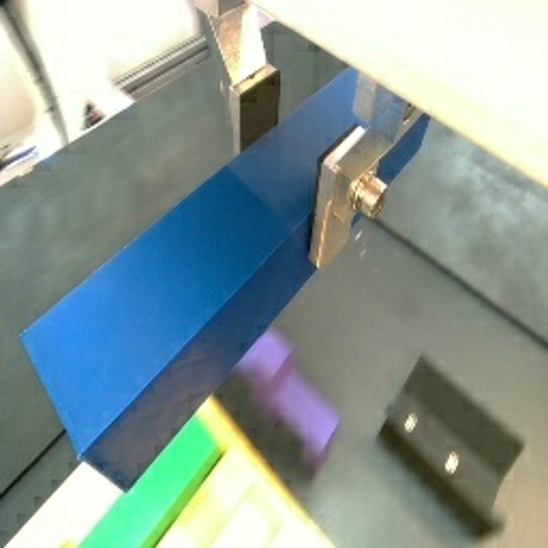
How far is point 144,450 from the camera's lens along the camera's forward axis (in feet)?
0.401

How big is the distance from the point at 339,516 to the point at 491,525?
14.1 centimetres

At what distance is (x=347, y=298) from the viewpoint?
48.7cm

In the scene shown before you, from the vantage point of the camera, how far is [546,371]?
42.8 centimetres

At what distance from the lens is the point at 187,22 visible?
967 millimetres

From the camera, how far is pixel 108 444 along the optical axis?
0.338 feet

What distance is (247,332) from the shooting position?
0.142 meters

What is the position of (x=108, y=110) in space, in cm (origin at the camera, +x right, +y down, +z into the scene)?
(-35.7, -27.9, 74.4)

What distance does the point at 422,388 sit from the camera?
400 millimetres

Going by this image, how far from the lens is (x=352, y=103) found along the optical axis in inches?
6.87

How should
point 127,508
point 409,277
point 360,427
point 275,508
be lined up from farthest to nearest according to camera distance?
point 409,277
point 360,427
point 275,508
point 127,508

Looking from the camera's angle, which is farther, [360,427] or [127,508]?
[360,427]

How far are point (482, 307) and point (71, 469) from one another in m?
0.555

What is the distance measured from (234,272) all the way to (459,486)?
1.049ft

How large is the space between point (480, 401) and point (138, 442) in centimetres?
43.1

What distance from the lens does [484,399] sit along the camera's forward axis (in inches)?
16.18

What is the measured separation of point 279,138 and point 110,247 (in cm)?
33.3

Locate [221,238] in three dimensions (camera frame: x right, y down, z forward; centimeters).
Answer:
(-1.8, -1.1, 13.1)

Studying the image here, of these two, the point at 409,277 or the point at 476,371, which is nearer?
the point at 476,371

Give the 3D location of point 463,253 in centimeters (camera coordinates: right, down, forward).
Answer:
(29.0, -2.5, 49.3)

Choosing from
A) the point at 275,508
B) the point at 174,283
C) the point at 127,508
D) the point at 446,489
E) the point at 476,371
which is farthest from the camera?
the point at 476,371

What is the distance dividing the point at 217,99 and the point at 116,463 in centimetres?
46.1

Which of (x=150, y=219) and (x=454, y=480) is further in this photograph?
(x=150, y=219)
